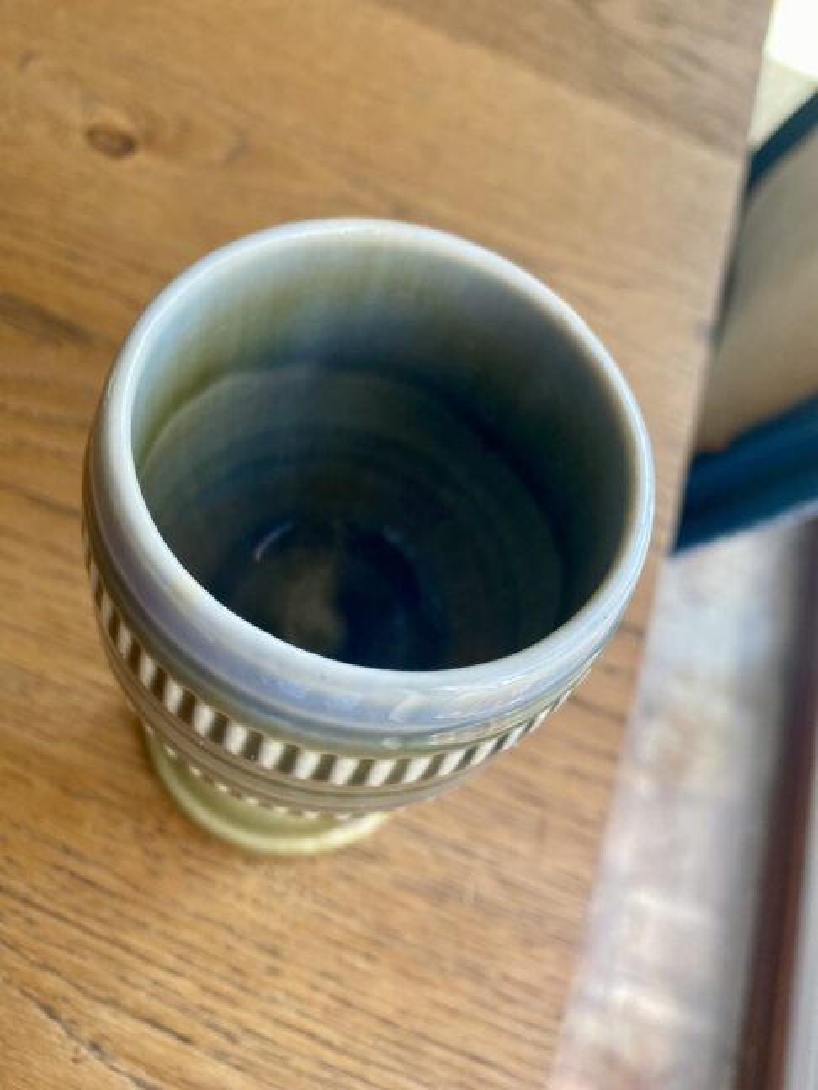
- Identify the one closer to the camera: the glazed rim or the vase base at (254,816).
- The glazed rim and the vase base at (254,816) differ in depth, and the closer of them is the glazed rim.
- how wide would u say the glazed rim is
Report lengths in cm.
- To grasp the glazed rim, the gripper must open about 7.1 centimeters.
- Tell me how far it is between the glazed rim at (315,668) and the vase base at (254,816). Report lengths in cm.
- The estimated distance from the vase base at (254,816) to the glazed rim at (315,668) is 7.5 centimeters.
